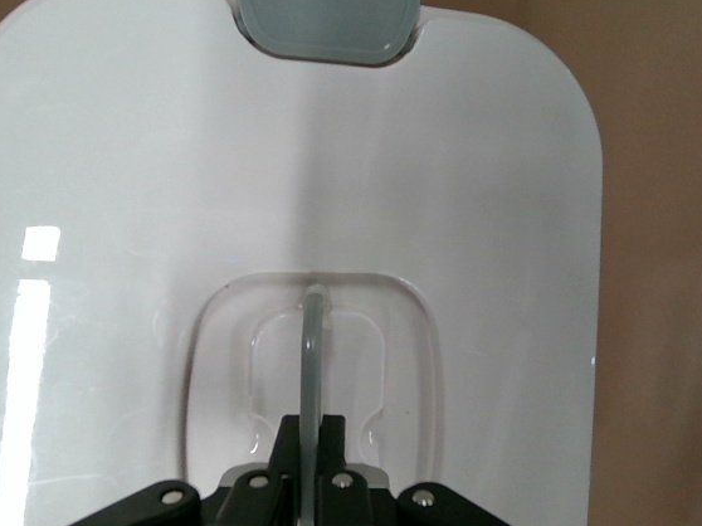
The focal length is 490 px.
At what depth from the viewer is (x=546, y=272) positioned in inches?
7.94

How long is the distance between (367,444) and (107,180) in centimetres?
14.1

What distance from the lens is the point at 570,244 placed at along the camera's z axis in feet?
0.659

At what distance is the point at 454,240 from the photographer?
196mm

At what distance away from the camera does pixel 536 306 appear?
0.665ft

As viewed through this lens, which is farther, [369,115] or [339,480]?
[369,115]

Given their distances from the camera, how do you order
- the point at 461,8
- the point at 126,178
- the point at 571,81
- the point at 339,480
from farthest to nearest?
the point at 461,8
the point at 571,81
the point at 126,178
the point at 339,480

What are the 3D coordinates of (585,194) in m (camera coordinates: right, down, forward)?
(0.095, -0.028, 0.198)

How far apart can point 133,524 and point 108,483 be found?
9.2cm

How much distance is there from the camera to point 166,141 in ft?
0.561

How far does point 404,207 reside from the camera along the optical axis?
0.191 m

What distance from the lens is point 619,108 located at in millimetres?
422

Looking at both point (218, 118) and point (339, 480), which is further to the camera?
point (218, 118)

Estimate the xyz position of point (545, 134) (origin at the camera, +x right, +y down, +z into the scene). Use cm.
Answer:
(7.7, -5.1, 19.4)

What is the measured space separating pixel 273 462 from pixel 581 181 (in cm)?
15.8

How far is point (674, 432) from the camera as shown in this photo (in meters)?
0.467

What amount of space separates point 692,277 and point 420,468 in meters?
0.387

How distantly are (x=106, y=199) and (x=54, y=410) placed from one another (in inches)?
3.02

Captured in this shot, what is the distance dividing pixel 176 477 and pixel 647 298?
0.430 m

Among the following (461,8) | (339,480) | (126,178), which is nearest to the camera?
(339,480)

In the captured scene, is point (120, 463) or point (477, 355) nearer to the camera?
point (120, 463)

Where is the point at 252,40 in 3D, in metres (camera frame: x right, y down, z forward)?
(-0.035, -0.080, 0.173)

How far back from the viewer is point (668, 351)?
1.499 ft
